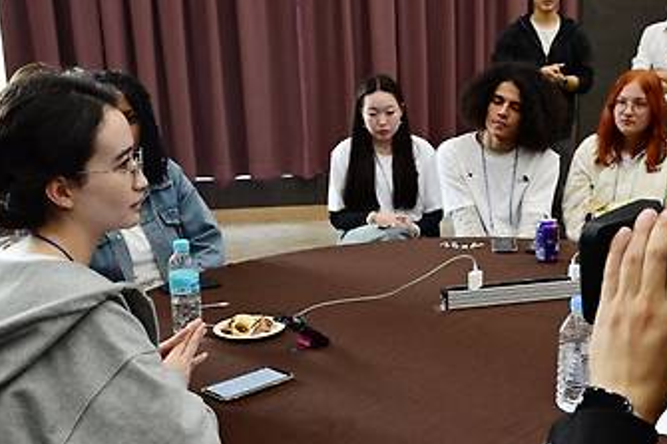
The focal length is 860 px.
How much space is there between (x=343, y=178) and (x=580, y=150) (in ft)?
2.96

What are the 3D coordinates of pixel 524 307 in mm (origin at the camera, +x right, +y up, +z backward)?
(427, -191, -1890)

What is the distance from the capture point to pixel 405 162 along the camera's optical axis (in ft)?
10.9

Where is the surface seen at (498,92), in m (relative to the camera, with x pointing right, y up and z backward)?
(0.60, 0.47, -3.11)

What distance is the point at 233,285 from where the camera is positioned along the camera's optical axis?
7.27 ft

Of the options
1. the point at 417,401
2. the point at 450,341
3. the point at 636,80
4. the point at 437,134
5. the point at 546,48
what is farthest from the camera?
the point at 437,134

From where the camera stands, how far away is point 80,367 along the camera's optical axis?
49.1 inches

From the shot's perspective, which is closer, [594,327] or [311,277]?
[594,327]

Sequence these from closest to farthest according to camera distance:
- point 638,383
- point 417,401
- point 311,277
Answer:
1. point 638,383
2. point 417,401
3. point 311,277

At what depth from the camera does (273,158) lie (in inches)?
213

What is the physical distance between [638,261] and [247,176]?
4895mm

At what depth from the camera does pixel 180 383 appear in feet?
4.31

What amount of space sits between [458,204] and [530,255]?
778mm

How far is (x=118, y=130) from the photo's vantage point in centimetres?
153

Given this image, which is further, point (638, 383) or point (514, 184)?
point (514, 184)

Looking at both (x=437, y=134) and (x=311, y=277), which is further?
(x=437, y=134)

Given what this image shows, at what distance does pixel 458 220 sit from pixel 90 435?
2.04 m

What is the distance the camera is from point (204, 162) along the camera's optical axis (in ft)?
17.8

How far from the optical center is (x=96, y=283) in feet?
4.20

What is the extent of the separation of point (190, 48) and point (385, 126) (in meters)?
2.37

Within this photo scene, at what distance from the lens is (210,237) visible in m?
2.66

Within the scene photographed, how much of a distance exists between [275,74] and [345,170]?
7.06ft

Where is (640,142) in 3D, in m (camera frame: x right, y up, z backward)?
(1.08, 0.28, -2.94)
